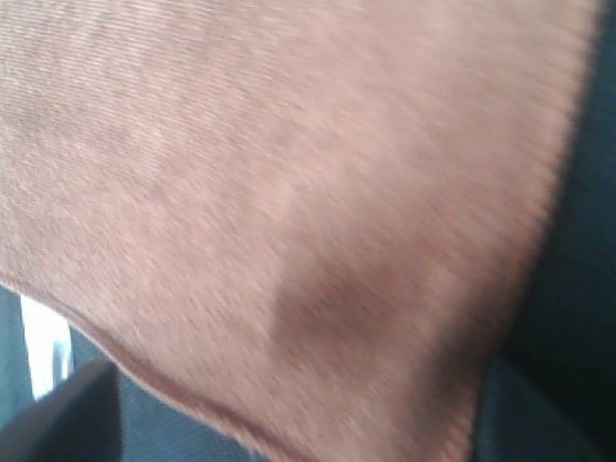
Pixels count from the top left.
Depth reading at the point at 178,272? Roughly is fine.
17 centimetres
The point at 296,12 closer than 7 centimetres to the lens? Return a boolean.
false
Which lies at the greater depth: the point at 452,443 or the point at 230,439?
the point at 230,439
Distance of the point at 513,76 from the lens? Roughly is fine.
11 centimetres
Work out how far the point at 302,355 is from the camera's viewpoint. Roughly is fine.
14 centimetres
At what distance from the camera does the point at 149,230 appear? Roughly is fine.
17 centimetres
